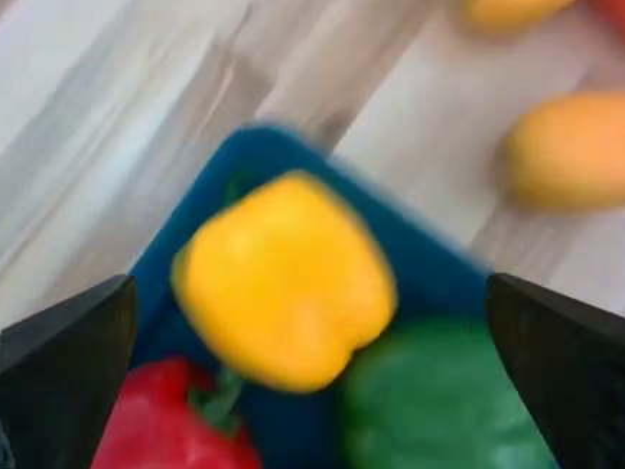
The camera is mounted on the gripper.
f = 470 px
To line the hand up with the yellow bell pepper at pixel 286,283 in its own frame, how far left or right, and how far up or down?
Left by 4 millimetres, down by 23 millimetres.
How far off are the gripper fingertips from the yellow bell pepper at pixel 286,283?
Roughly 55 millimetres.
